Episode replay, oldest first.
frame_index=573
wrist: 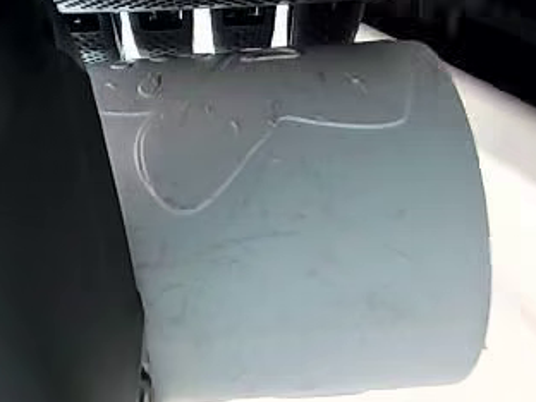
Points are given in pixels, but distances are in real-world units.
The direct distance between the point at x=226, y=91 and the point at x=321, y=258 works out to 33 mm.
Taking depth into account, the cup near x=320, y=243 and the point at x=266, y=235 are 8 mm apart.
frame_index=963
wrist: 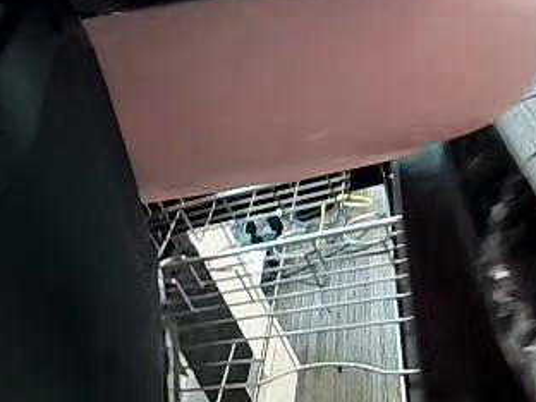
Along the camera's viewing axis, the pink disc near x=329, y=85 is 87 mm out.
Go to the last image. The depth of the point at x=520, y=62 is 93 mm.
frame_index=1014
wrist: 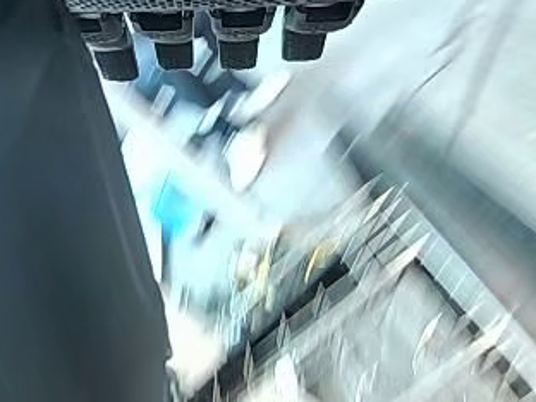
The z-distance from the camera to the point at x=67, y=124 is 56 mm.
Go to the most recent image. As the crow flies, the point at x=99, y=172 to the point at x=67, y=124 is 7 mm.
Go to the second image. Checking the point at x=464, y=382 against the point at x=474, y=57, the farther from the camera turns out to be the point at x=464, y=382.
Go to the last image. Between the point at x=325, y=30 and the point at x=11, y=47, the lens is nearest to the point at x=11, y=47.
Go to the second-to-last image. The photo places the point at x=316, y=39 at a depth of 82 mm.
